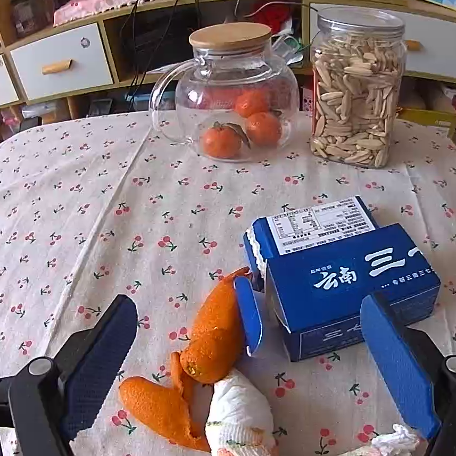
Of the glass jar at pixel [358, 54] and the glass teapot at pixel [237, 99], the glass teapot is less tall.
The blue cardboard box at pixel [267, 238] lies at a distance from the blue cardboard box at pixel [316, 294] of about 7.3cm.
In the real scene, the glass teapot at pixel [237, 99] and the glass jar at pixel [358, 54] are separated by 12.3cm, point to point.
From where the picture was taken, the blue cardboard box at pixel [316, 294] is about 18.8cm away.
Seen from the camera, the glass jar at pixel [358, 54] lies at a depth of 25.2cm.
